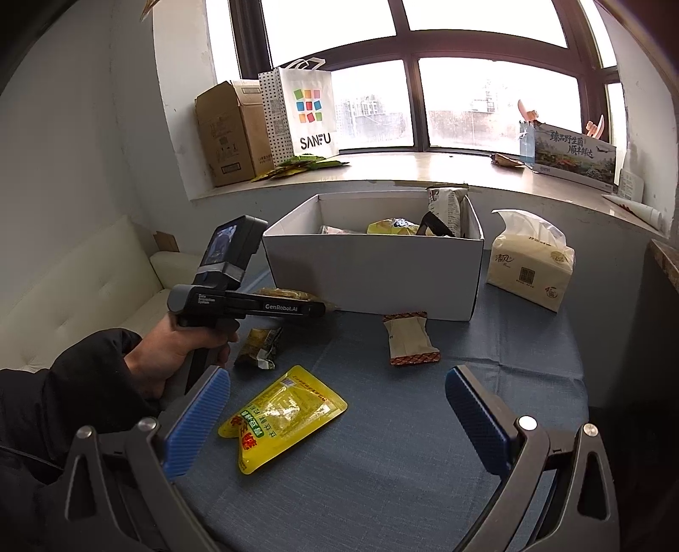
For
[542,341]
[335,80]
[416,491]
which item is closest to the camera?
[416,491]

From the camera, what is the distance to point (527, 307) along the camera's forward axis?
311 mm

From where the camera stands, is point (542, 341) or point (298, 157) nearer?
point (542, 341)

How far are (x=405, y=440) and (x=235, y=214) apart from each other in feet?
2.52

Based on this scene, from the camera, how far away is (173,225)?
99.1cm

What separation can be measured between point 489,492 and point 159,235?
1.50 m

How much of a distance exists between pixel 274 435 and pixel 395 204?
418 mm

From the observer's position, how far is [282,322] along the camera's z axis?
37.9cm

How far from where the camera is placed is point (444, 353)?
284mm

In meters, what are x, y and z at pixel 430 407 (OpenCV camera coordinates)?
(0.097, 0.115, 0.233)

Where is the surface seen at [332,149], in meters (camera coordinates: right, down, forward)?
(-0.009, -0.610, 0.985)

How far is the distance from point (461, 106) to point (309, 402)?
41.82 inches

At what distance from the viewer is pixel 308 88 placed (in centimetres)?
75.7

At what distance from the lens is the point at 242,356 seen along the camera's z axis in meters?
0.31

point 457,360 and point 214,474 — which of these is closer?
point 214,474

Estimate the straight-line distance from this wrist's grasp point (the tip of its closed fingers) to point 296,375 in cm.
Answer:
17.8

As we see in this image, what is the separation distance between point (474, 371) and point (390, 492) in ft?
0.52

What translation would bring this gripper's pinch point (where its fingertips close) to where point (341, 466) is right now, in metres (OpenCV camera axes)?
(0.005, 0.120, 0.071)

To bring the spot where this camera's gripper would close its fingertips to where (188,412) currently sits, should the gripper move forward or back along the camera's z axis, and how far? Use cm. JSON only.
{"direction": "back", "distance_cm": 5.6}

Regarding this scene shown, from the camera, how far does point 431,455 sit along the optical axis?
7.55 inches

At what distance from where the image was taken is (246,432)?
0.21 metres

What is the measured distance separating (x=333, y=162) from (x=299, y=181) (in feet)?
0.55

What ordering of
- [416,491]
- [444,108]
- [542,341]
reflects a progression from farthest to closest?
[444,108], [542,341], [416,491]

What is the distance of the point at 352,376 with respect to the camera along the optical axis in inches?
11.16

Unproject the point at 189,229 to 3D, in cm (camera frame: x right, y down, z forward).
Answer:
(-59.9, -26.4, 94.1)

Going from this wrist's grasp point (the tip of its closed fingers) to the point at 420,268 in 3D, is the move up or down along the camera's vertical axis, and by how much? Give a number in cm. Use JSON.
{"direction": "up", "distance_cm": 6.6}
